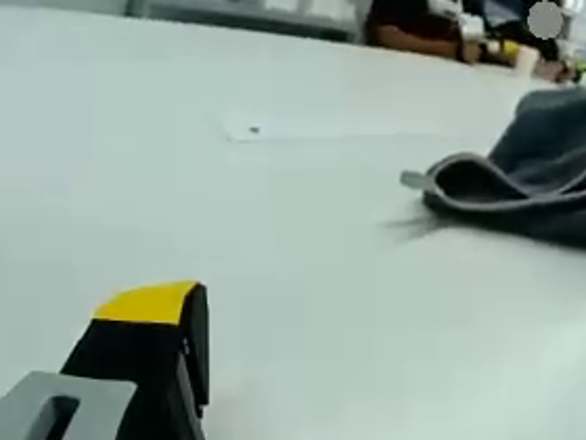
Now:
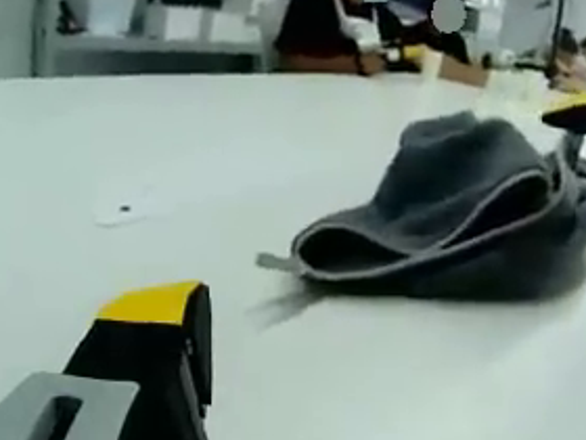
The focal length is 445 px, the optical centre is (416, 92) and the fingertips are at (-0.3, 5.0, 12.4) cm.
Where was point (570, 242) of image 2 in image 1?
out of view
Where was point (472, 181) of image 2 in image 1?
out of view
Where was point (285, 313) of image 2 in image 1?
[413, 234]
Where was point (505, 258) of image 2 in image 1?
out of view
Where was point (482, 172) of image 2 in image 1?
out of view
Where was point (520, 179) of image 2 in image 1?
out of view
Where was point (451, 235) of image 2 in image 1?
[569, 184]
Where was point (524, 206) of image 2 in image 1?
out of view
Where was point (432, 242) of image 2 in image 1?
[551, 188]
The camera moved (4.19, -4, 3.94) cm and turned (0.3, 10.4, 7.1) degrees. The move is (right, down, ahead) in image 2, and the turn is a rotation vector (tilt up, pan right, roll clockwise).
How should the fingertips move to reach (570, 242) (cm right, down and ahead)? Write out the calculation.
Same point in image 1: out of view, so can't triangulate
Depth: about 32.0 cm
Right of the camera: about 12.1 cm
Down from the camera: about 11.7 cm
From the fingertips = (right, down, depth) - fingertips = (12.1, 11.7, 32.0) - (-0.3, 5.0, 12.4) = (12.4, 6.7, 19.6) cm
Between the fingers? no
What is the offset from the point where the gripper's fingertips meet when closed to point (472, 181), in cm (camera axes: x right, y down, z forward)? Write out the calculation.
Same point in image 1: out of view, so can't triangulate
Depth: about 33.9 cm
Right of the camera: about 4.4 cm
Down from the camera: about 6.9 cm
From the fingertips = (right, down, depth) - fingertips = (4.4, 6.9, 33.9) - (-0.3, 5.0, 12.4) = (4.7, 1.9, 21.5) cm
Between the fingers? no
